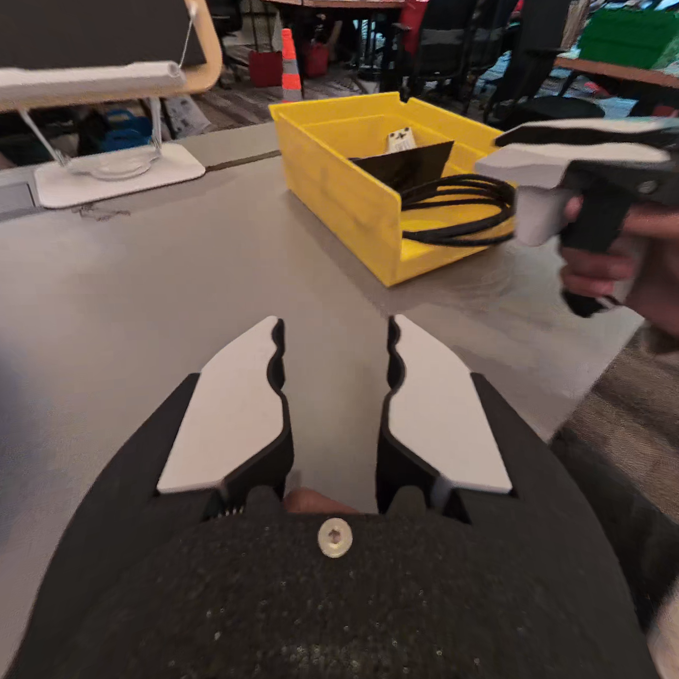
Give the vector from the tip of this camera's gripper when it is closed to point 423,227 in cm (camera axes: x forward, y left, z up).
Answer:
(24.1, -11.4, 14.1)

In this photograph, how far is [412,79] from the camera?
8.089ft

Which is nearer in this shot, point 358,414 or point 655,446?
point 358,414

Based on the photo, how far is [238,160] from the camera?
509mm

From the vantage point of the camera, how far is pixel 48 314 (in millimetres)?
271

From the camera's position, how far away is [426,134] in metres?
0.421

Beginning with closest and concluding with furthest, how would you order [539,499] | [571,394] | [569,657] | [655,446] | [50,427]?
[569,657], [539,499], [50,427], [571,394], [655,446]

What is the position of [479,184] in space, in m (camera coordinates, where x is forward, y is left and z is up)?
(0.361, -0.177, 0.197)

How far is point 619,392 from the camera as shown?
3.300ft

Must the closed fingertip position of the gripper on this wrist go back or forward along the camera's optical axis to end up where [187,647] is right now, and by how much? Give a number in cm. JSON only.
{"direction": "back", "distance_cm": 10.5}

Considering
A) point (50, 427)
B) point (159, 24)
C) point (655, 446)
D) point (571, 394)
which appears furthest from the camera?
point (655, 446)

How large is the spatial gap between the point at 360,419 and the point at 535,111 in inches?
81.04

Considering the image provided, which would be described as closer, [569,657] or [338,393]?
[569,657]

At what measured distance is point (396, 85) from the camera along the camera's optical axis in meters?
2.839

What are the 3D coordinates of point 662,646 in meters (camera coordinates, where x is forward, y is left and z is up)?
(0.162, -0.184, -0.175)

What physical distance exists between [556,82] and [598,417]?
561.7cm

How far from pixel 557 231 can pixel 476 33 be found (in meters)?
3.691

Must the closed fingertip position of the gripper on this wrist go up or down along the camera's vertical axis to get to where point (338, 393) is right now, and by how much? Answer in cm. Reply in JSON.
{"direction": "down", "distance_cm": 5.3}

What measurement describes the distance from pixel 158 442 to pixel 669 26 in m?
1.757

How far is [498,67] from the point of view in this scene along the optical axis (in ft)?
12.808

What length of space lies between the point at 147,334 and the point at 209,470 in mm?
248

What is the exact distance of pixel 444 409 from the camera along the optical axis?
0.257ft

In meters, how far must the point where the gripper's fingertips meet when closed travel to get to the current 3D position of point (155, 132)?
0.542

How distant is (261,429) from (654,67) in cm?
176.1

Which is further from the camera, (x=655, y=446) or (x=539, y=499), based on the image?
(x=655, y=446)

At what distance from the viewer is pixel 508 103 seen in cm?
163.1

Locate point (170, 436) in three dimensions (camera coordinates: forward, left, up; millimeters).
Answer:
(71, 42, -24)
